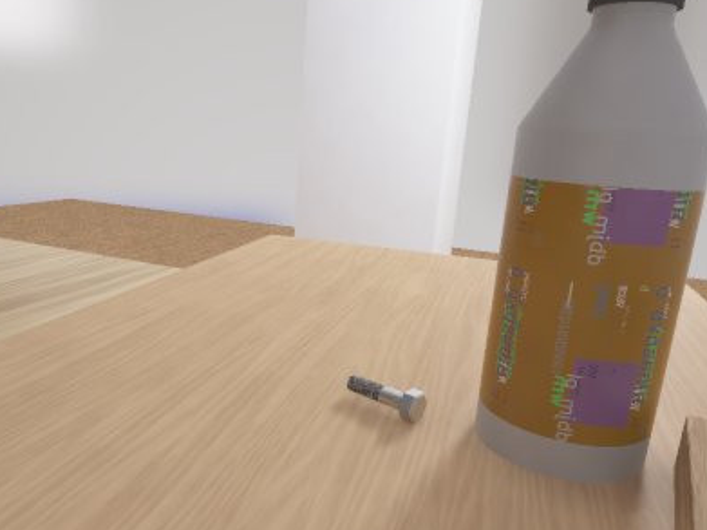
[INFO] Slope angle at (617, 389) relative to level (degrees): 90
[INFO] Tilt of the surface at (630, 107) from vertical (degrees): 29
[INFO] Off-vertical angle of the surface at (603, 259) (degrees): 0
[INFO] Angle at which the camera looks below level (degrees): 12
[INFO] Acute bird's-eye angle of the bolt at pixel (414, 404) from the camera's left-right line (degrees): 37
